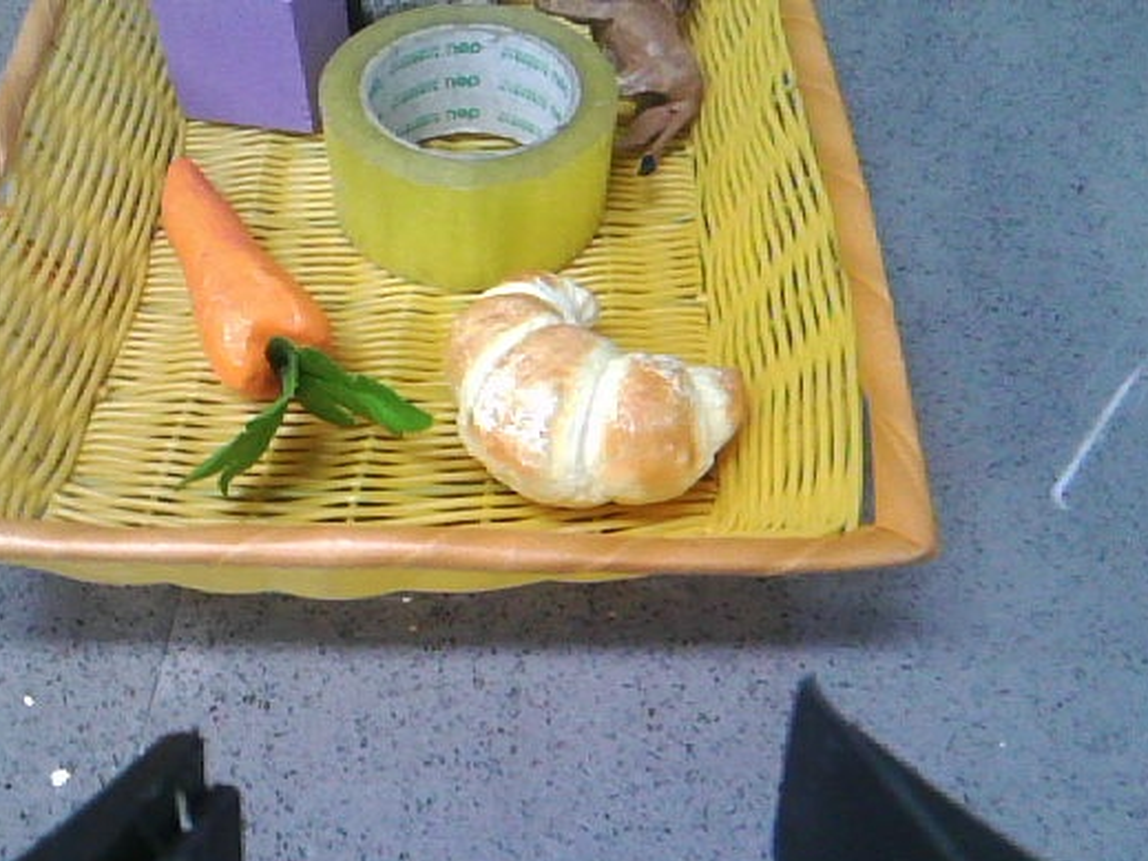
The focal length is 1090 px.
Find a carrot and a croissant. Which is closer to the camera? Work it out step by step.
Carrot: pixel (233, 275), depth ≈ 35.9 cm
Croissant: pixel (587, 408), depth ≈ 31.3 cm
Depths: 31.3 < 35.9
Answer: croissant
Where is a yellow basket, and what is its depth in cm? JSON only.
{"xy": [357, 543], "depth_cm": 26.6}
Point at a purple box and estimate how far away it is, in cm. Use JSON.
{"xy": [248, 49], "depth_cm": 43.3}
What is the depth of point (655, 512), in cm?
34.5
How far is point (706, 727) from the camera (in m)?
0.33
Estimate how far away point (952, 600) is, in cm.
34.8
